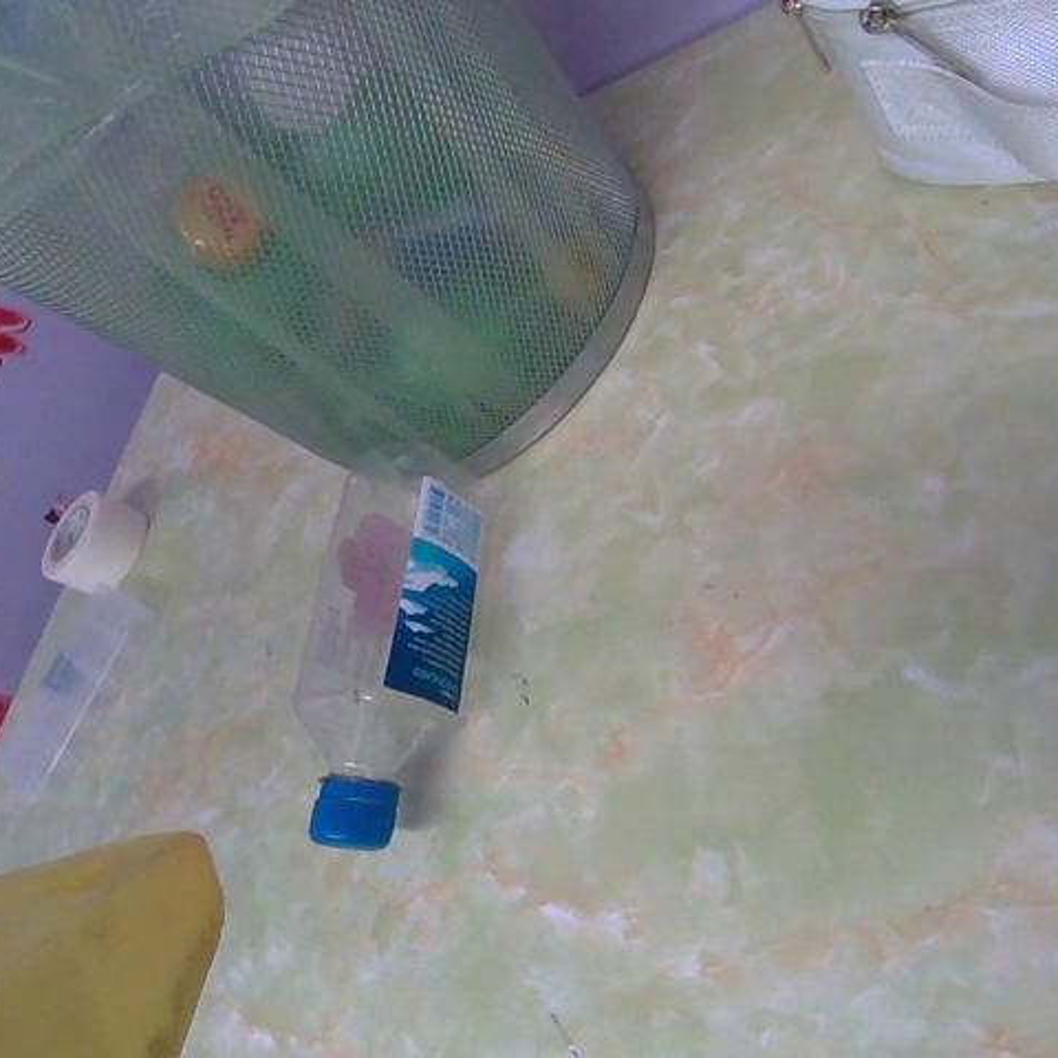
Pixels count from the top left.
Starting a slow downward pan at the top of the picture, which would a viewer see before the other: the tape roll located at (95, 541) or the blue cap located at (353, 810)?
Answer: the tape roll
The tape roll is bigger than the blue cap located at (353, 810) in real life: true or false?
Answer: true
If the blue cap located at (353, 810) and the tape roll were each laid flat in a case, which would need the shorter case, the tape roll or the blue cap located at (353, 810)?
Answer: the blue cap
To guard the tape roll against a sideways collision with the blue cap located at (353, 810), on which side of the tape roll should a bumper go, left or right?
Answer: right
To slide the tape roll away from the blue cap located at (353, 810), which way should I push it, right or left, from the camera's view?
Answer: left
